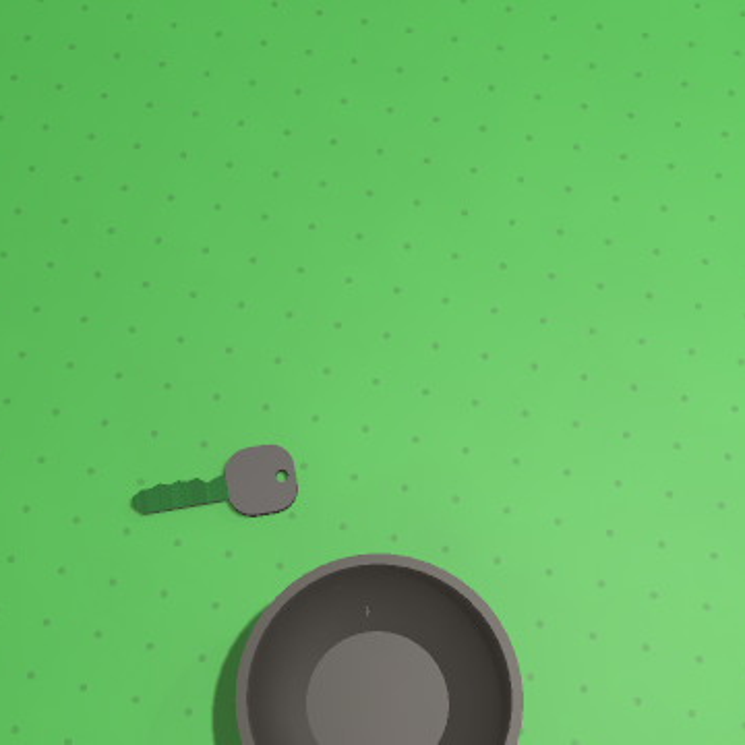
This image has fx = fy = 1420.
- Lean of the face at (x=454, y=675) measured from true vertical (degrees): 60
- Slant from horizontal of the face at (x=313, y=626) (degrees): 39
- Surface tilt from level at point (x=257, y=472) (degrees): 0
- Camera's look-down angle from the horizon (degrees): 71
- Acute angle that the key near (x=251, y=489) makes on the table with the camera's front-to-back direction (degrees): 76
